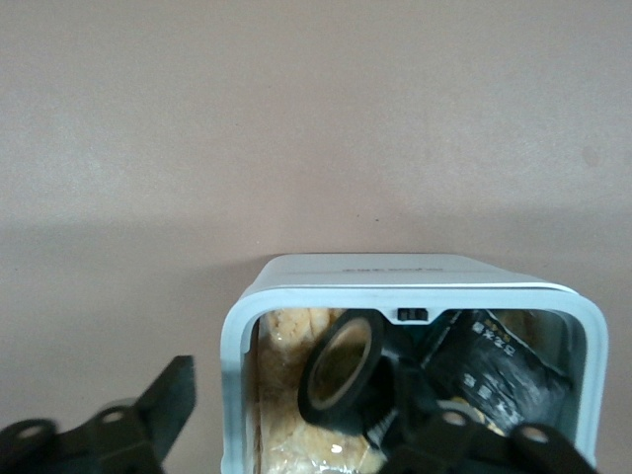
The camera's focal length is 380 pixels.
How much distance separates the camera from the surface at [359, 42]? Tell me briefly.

Maybe 24.6cm.

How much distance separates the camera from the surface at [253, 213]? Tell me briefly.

Maybe 25.6cm.

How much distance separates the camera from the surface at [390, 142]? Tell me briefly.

Maybe 25.3cm.

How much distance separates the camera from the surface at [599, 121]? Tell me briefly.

Maybe 25.4cm.

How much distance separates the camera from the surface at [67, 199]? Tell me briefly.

Maybe 25.3cm.

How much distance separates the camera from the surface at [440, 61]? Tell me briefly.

Maybe 24.8cm.

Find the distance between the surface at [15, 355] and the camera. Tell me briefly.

Around 26.5cm.

